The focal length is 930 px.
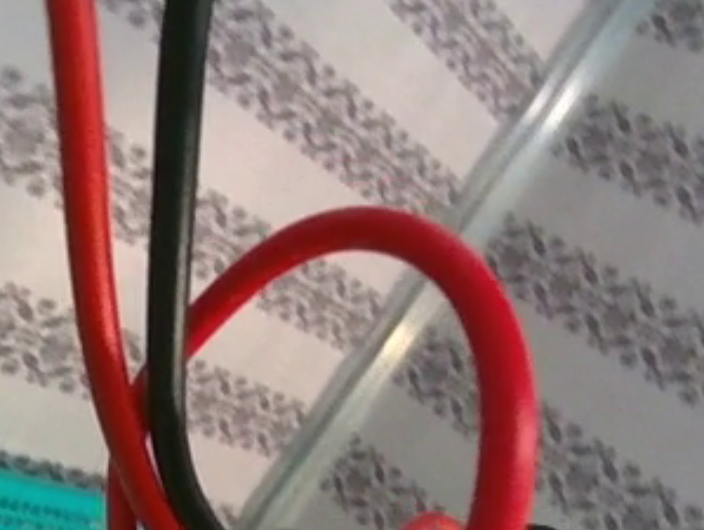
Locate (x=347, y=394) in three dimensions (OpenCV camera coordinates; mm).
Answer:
(-6, 132, 945)

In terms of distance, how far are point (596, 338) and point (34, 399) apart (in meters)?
0.494

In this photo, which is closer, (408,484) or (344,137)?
(344,137)

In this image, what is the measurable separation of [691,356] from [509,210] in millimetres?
228

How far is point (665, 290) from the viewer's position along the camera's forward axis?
33.27 inches

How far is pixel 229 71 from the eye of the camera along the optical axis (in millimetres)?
705

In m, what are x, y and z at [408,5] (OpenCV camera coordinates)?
(0.043, -0.210, 0.800)

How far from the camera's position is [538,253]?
920 mm

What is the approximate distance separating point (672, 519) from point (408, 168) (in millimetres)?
378

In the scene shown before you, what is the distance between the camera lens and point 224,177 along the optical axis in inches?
29.40

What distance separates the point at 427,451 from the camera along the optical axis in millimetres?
909

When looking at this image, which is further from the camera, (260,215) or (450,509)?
(450,509)

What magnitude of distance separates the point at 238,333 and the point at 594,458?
0.329 m

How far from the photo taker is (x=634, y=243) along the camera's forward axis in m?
0.875

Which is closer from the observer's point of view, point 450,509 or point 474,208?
point 450,509

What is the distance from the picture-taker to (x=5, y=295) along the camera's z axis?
0.653 metres

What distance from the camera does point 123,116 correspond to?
0.661 metres

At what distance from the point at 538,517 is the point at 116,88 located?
0.513 metres

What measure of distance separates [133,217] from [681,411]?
477 mm

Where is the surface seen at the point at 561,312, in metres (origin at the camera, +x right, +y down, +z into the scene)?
(0.189, 0.045, 0.887)

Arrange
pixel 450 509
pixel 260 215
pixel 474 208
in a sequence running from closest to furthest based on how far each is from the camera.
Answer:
pixel 260 215
pixel 450 509
pixel 474 208

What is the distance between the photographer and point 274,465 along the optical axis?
37.61 inches

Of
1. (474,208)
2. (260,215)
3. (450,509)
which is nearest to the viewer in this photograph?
(260,215)
